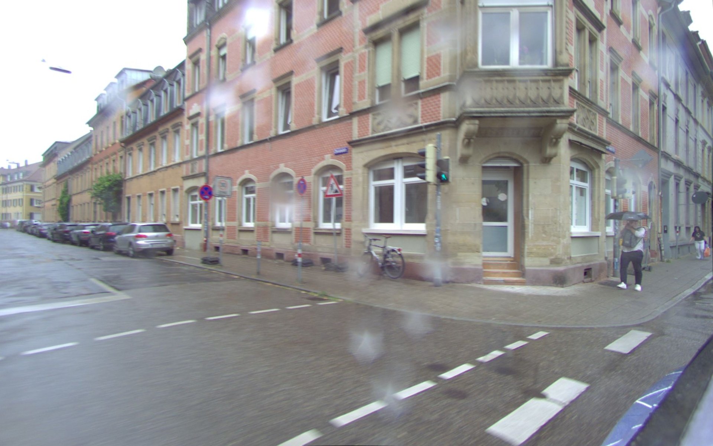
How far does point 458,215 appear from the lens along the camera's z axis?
8.92m

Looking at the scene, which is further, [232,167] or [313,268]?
[232,167]

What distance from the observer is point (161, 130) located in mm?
22865

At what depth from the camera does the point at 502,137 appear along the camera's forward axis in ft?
29.3

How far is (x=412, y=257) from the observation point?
9.70 m

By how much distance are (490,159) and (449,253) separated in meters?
2.46

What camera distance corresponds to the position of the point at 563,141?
881cm

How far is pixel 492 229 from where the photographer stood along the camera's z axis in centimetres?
955

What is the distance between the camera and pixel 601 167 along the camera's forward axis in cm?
1069

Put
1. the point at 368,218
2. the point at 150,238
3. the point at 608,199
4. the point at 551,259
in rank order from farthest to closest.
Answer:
the point at 150,238, the point at 608,199, the point at 368,218, the point at 551,259

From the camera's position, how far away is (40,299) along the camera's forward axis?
7.02m

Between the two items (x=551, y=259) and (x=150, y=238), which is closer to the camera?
(x=551, y=259)

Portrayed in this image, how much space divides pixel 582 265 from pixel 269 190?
10.9 meters

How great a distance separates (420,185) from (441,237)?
2.68m

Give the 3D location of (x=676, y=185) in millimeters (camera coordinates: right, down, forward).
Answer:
(15927, -1562, 18109)

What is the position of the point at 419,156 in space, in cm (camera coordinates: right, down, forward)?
(181, -161, 991)

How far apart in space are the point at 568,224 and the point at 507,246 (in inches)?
58.4

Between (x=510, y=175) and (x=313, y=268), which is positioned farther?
(x=313, y=268)

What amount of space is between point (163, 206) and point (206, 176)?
6.81 meters

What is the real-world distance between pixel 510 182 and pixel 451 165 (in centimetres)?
204

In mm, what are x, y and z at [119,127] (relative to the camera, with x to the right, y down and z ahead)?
(-19601, -7385, 31074)

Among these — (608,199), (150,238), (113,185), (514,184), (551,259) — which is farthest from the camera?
(113,185)

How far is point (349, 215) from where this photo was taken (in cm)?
1148
